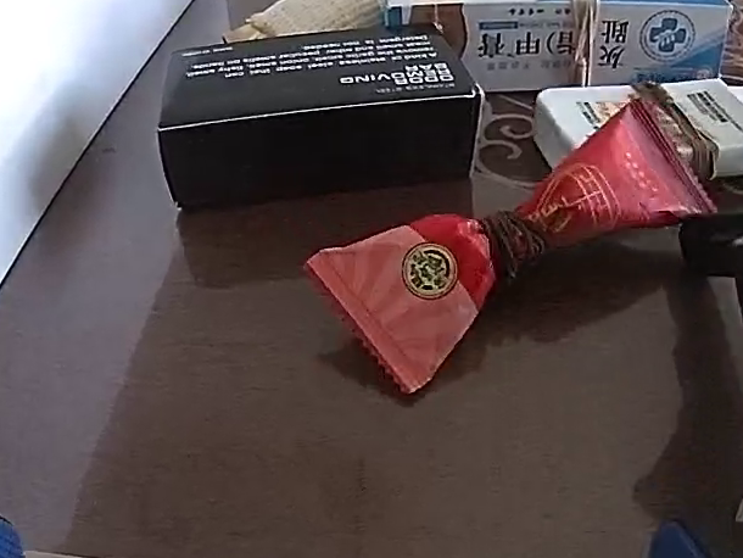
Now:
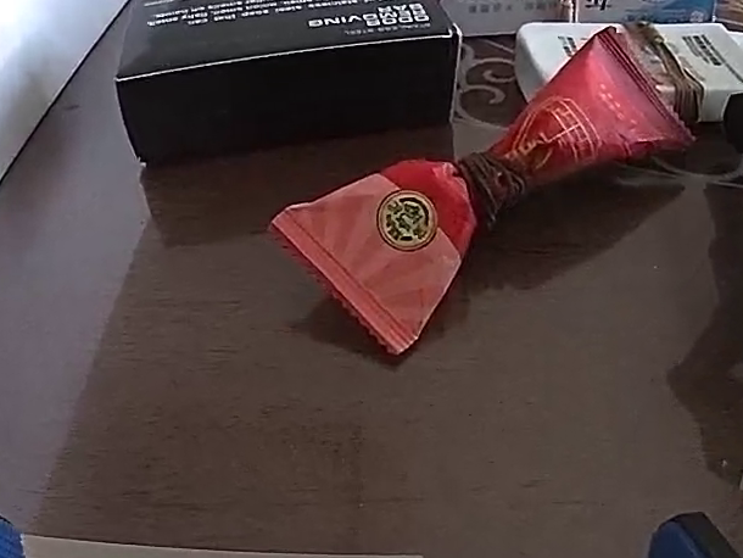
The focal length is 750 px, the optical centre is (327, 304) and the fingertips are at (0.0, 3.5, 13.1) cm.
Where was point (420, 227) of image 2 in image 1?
[441, 277]
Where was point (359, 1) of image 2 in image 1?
[387, 60]
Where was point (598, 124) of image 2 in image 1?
[620, 192]
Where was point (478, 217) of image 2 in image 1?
[497, 272]
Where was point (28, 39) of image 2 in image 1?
[65, 85]
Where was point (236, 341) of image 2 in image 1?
[269, 380]
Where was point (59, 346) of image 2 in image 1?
[99, 380]
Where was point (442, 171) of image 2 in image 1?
[466, 227]
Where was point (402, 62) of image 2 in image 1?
[427, 120]
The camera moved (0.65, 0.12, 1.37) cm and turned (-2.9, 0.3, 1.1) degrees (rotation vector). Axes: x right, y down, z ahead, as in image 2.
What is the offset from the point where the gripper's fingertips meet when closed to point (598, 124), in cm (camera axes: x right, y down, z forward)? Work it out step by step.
Same point in image 1: (620, 192)
Lens distortion: too large to triangulate
Estimated depth ≈ 18.7 cm
Right of the camera ≈ 7.3 cm
Down from the camera ≈ -4.8 cm
From the fingertips = (right, down, depth) - fingertips = (7.3, -4.8, 18.7) - (0.0, 3.5, 13.1) = (7.3, -8.3, 5.6) cm
Would closing now pinch that exact spot? no
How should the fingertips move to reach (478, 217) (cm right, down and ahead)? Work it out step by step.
Same point in image 1: (497, 272)
Lens distortion: too large to triangulate
Estimated depth ≈ 18.5 cm
Right of the camera = (x - centre x) · depth / focal length = (478 - 327) · 18.5 / 750 = 3.7 cm
Down from the camera = (y - centre y) · depth / focal length = (217 - 304) · 18.5 / 750 = -2.1 cm
From the fingertips = (right, down, depth) - fingertips = (3.7, -2.1, 18.5) - (0.0, 3.5, 13.1) = (3.7, -5.6, 5.4) cm
Would closing now pinch that exact spot? no
